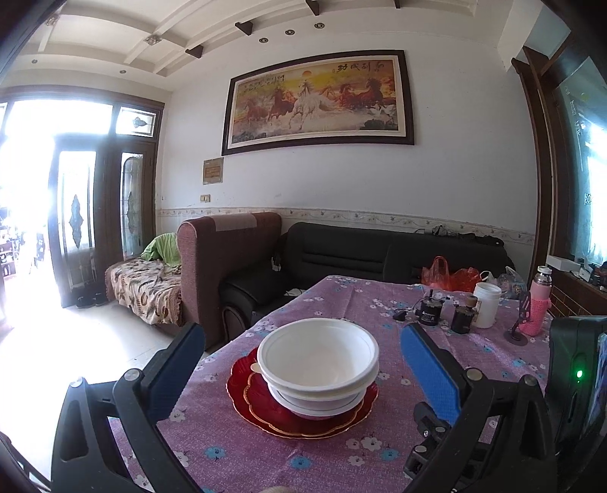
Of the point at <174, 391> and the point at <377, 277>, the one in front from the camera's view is the point at <174, 391>.
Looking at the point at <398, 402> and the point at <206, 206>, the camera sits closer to the point at <398, 402>.
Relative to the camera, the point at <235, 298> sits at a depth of 4.7 ft.
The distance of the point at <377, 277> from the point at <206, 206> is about 6.7 ft.
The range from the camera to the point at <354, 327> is 1.1 ft.
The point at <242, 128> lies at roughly 7.1 ft from the camera.
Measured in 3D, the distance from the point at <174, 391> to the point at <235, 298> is 4.7 ft.
